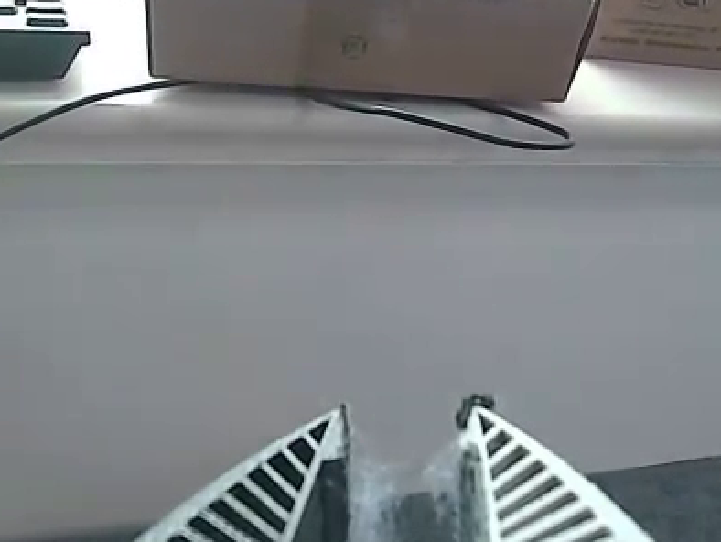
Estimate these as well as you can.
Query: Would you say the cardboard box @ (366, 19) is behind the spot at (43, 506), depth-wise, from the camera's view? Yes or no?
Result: no
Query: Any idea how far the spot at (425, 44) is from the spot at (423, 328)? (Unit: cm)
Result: 17.3
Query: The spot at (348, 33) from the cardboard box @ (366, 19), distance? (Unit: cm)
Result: 1.0
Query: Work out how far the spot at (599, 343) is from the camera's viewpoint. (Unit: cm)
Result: 50.2
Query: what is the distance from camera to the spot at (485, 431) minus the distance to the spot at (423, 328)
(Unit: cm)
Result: -33.5
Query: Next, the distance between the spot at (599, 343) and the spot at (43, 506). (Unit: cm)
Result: 34.0
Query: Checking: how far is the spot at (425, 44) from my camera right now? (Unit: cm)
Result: 34.8
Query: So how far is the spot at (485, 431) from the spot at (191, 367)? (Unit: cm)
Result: 33.3
